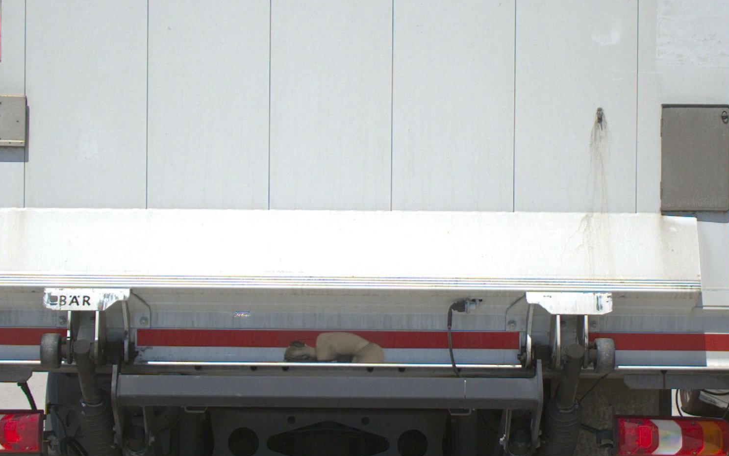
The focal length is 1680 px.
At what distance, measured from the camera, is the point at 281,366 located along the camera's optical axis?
15.6 feet

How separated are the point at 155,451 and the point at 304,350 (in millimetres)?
2367

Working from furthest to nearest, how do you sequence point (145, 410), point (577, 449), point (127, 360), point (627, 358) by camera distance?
point (145, 410)
point (577, 449)
point (627, 358)
point (127, 360)

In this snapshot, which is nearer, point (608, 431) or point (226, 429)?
point (226, 429)

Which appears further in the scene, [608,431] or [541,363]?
[608,431]

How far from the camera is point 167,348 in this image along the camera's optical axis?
15.6 ft

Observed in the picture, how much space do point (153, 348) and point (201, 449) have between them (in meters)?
0.58

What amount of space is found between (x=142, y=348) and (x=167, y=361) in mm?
79

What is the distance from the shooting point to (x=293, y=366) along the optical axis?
15.7ft

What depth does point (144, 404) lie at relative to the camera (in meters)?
7.06

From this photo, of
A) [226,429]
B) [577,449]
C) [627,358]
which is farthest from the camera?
[577,449]

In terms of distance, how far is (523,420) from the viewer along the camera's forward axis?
706 cm

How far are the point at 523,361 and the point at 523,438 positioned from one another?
2.30 metres

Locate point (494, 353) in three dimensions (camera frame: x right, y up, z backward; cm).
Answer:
(37, -35, -477)

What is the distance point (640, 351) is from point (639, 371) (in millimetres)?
74

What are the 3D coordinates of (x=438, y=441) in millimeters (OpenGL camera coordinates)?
(227, -651, -5162)

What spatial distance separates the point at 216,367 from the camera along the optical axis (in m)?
4.92

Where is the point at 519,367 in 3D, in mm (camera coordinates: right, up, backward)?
(443, -396, -4795)

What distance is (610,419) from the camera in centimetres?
596

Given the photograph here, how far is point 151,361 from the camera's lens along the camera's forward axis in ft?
15.7

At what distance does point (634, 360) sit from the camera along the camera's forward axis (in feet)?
15.6

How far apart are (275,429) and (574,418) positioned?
1.21 m

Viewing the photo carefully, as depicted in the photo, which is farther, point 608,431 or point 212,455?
point 608,431
